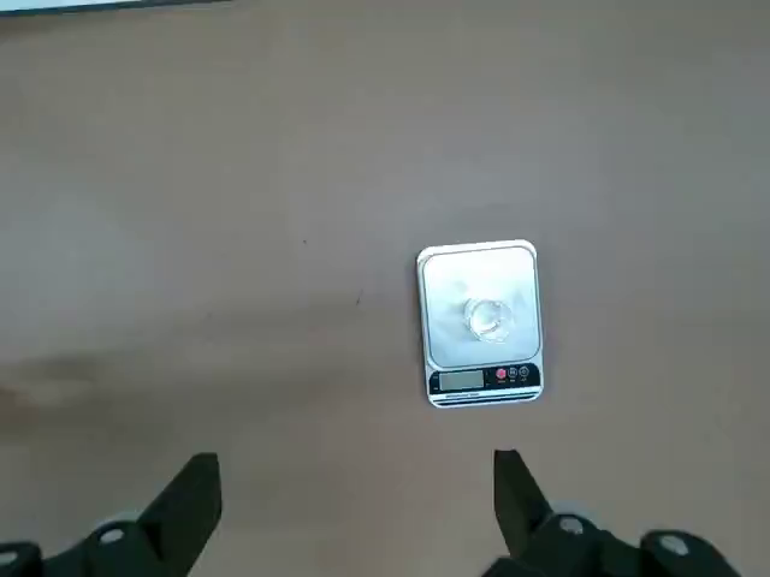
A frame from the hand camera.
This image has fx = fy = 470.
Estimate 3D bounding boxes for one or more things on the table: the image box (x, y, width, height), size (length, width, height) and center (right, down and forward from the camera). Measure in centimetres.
- silver digital scale: [417, 240, 127, 168]; [20.4, 14.6, 3.2]; [11.8, 4.7, 58.2] cm

